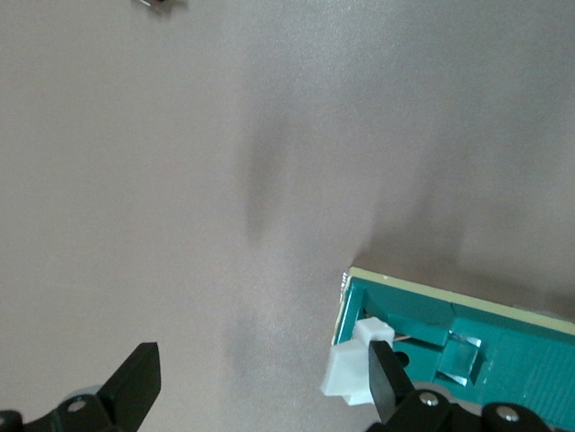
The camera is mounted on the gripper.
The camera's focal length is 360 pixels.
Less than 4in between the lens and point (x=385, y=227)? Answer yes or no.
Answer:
no
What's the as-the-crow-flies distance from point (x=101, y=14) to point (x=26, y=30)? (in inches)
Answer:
The distance is about 2.2in.
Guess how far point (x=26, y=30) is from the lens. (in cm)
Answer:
It's roughly 22.1cm from the lens.
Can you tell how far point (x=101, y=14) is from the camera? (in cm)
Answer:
Roughly 20.7cm from the viewpoint.
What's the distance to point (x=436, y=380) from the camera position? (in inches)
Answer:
That's 6.7in.
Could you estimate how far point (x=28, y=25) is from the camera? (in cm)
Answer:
22.0cm.
